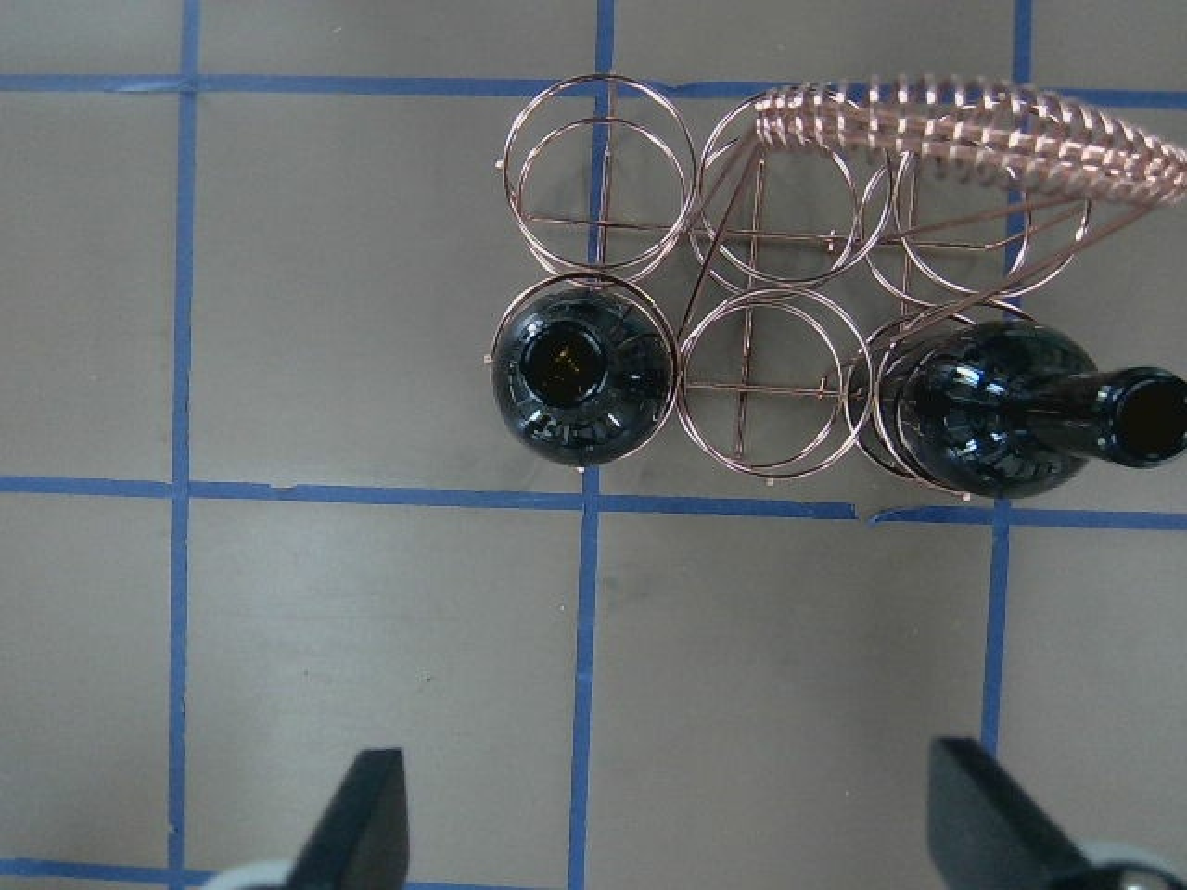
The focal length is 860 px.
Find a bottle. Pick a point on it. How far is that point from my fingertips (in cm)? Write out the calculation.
Where the fingertips would meet: pixel (662, 761), depth ≈ 16.0 cm
Bottle: pixel (998, 408), depth ≈ 31.4 cm
Forward = object depth − fingertip depth = 31.4 − 16.0 = 15.4 cm
Right of the fingertips ≈ 13.4 cm
Down from the fingertips ≈ -7.1 cm
Distance = √(forward² + right² + down²) = √(15.4² + 13.4² + (-7.1)²) = 21.6 cm
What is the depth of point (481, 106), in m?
0.495
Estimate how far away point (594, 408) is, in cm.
25.7
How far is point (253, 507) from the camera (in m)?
0.511
